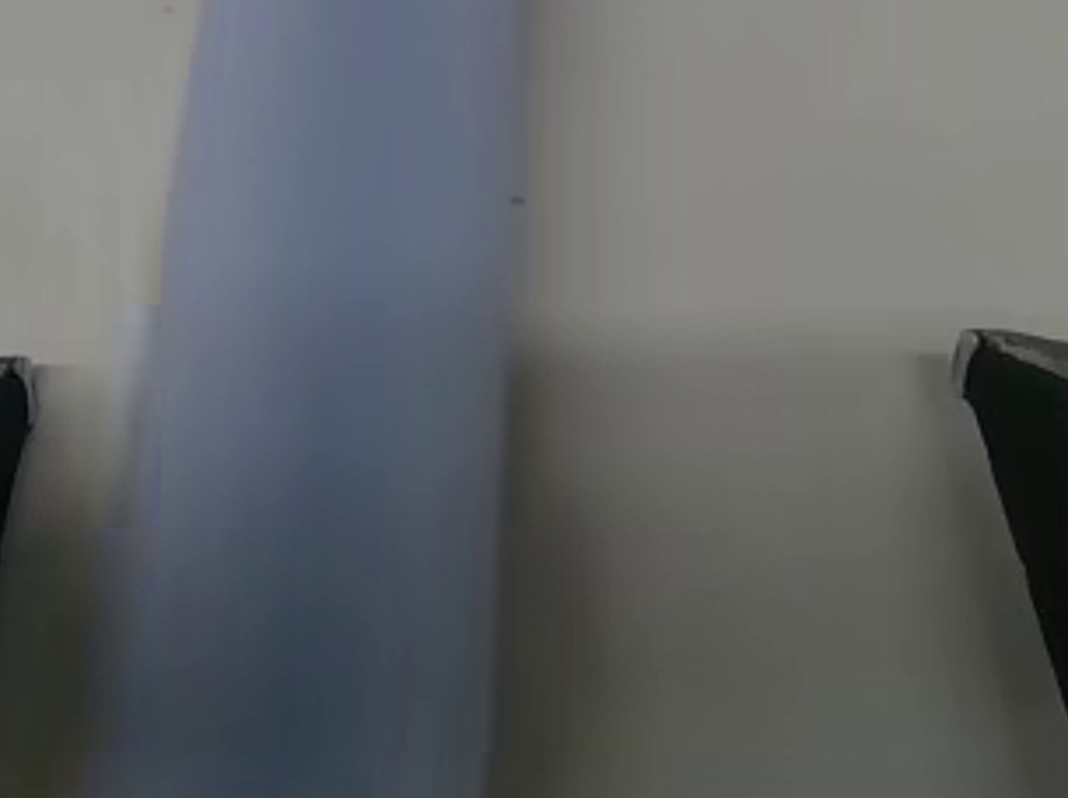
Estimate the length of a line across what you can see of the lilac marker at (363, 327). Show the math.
True span ≈ 2.3 cm
Endpoints: (164, 307), (505, 342)
Span in the image = √((505 − 164)² + (342 − 307)²) = 343 px
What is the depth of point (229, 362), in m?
0.090
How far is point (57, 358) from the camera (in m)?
0.105
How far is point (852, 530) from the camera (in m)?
0.102
